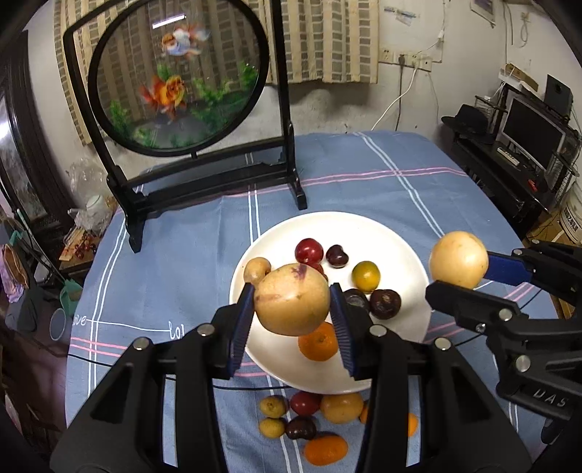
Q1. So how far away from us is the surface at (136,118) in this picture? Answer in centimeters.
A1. 26.8 centimeters

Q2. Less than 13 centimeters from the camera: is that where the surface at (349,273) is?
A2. no

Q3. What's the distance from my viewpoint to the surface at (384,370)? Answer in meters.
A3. 0.057 meters

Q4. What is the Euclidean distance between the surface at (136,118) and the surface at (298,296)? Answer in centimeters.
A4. 37.2 centimeters

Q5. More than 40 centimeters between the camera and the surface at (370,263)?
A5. no

